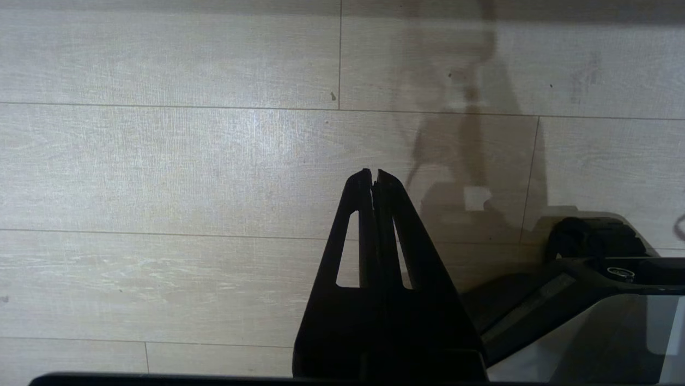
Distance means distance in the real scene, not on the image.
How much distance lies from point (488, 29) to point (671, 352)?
1.344 ft

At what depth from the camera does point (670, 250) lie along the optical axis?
21.52 inches

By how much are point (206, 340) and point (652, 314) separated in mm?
596

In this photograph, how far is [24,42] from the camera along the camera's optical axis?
0.49 metres

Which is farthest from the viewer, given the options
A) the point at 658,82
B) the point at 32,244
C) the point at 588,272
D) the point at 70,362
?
the point at 70,362

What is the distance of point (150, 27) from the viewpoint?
1.595ft

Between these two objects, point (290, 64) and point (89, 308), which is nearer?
point (290, 64)

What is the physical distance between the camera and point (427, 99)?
502 millimetres

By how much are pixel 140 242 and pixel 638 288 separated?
0.63 metres

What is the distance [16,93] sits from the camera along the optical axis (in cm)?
51.2

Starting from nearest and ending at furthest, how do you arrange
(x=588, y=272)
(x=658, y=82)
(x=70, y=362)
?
1. (x=588, y=272)
2. (x=658, y=82)
3. (x=70, y=362)

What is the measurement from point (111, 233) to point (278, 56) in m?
0.38

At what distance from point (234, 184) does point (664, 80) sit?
2.050 ft

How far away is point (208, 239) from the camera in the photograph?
0.56 m

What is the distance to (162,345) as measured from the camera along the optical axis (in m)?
0.60

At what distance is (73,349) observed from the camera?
0.61 meters

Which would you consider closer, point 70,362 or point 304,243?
point 304,243

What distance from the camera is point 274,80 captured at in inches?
19.69

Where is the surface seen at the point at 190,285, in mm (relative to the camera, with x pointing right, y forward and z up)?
(-247, 575, -150)

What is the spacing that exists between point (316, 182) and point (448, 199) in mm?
200

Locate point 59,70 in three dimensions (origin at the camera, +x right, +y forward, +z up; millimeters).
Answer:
(-403, 502, 174)

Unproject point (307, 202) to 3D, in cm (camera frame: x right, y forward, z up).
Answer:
(-5.3, 54.0, -1.4)

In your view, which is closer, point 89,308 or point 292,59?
point 292,59
